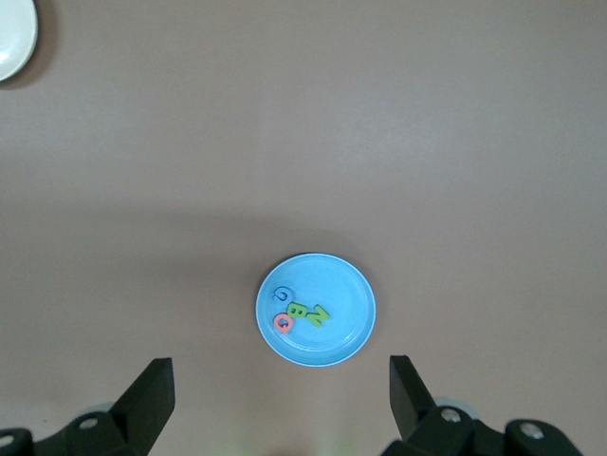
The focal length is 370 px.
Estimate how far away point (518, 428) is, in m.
0.10
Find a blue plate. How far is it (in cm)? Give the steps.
Location: (315, 299)
Edges: (256, 309), (375, 309)
Apparent size = 375 − 256 = 119 px
True size ≈ 19.6 cm
Depth = focal length × true size / apparent size = 370 × 19.6 / 119 = 60.9 cm
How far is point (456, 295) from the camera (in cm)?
61.6
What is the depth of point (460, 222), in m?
0.60
